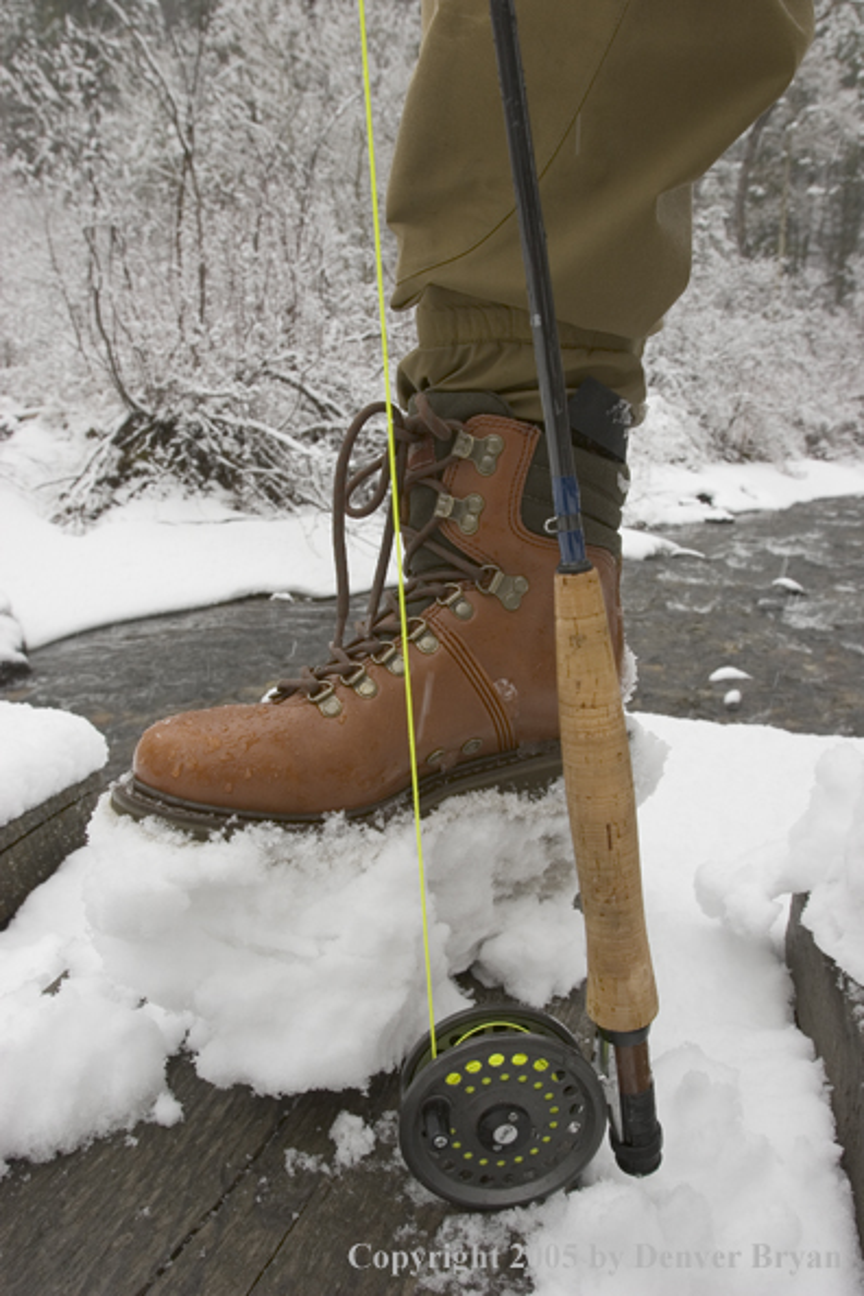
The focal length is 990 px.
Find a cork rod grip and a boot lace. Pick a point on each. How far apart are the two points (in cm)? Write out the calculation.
Cork rod grip: pixel (603, 810), depth ≈ 40.7 cm
Boot lace: pixel (411, 540), depth ≈ 55.3 cm
Difference in the image plane ≈ 15.1 cm
Depth difference = 55.3 - 40.7 = 14.6 cm
Distance = √(difference in the image plane² + depth difference²) = √(15.1² + 14.6²) = 21.0 cm
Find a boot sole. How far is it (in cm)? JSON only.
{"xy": [430, 795], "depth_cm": 53.7}
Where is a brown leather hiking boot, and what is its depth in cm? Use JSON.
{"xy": [367, 673], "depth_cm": 53.0}
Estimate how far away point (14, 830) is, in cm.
70.3
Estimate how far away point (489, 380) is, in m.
0.527
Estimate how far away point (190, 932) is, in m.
0.488
